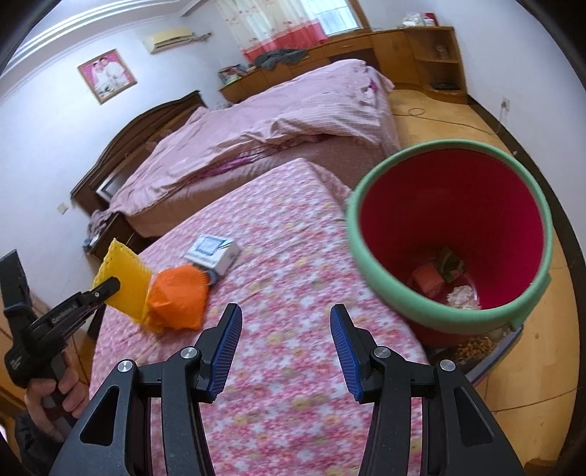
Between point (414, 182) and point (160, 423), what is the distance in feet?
1.494

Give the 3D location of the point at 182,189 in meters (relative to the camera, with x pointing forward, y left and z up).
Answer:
(1.042, 0.538, 0.315)

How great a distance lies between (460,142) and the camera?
20.7 centimetres

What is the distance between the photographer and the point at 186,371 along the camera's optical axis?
65 millimetres

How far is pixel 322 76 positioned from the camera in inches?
47.27

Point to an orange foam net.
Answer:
(180, 297)

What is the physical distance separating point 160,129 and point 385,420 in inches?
108.58

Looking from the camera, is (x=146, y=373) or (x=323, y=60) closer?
(x=146, y=373)

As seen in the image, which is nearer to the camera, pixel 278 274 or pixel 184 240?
pixel 278 274

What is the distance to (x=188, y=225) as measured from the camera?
0.437 meters

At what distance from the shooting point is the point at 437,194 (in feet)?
0.908

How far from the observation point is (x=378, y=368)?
7.0 cm

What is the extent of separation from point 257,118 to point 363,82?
1.963 feet

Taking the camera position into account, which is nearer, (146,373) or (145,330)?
(146,373)

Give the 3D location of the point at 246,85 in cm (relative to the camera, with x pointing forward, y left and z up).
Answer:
(257.6, 59.8, 236.0)

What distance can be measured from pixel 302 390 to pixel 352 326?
103 millimetres

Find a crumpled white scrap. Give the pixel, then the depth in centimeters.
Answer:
(462, 295), 29.1 centimeters

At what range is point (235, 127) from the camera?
3.761 ft

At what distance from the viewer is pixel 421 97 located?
1635 mm

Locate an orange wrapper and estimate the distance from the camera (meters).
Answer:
[429, 280], 0.339 meters
